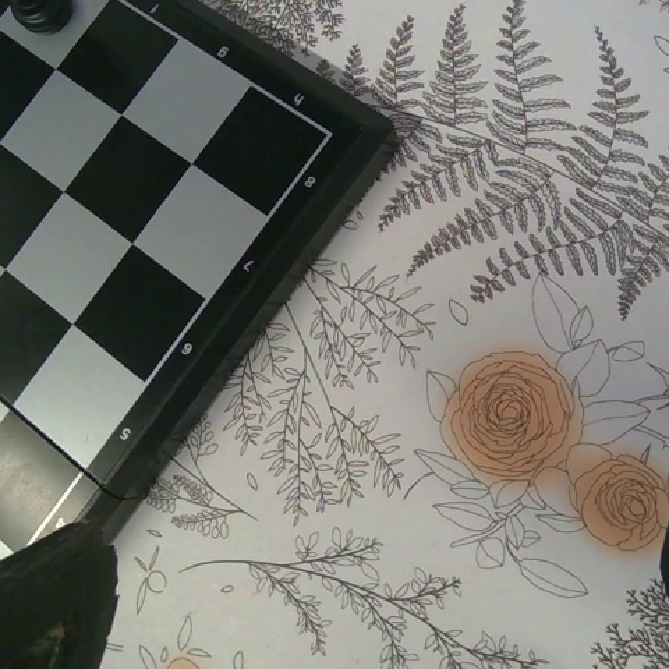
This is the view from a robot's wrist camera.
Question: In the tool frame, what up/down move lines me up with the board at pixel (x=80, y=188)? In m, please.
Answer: Move 0.033 metres up.

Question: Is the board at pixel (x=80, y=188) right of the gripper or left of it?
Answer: The board at pixel (x=80, y=188)? left.

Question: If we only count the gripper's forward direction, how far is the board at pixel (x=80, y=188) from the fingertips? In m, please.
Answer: About 0.122 metres along the axis.

